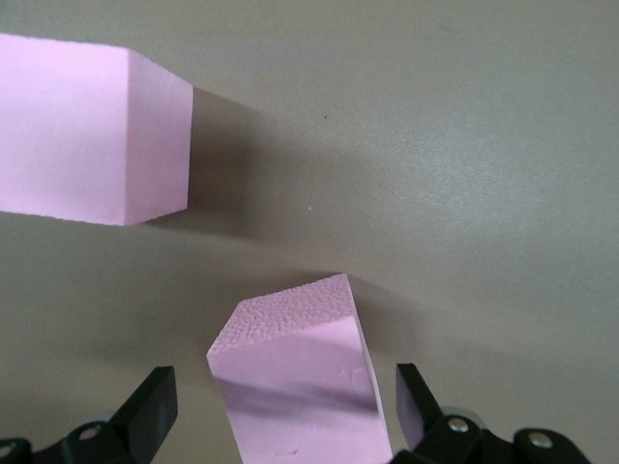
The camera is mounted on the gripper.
### Find the distance between the tilted pink block seen at (295, 388) and the camera. Round it.
0.14 meters

### camera to the spot at (539, 198) distance pls
Round it.
0.19 meters

### I want to know how far the spot at (245, 275) is from the camera. Round it.
0.20 meters

### Checking: how far is the spot at (28, 353) from my camera right now? Round it.
0.21 meters

### What's the straight distance from the tilted pink block seen at (295, 388) over to the spot at (28, 353)? Round it.
0.17 meters

### What's the camera depth reading for the spot at (477, 134)? Round it.
0.18 meters

### So how far away from us is the spot at (361, 291) in this picture? Round it.
0.20 meters

### Quick sanity check: the spot at (269, 43) more than 0.33 meters out from the camera?
no

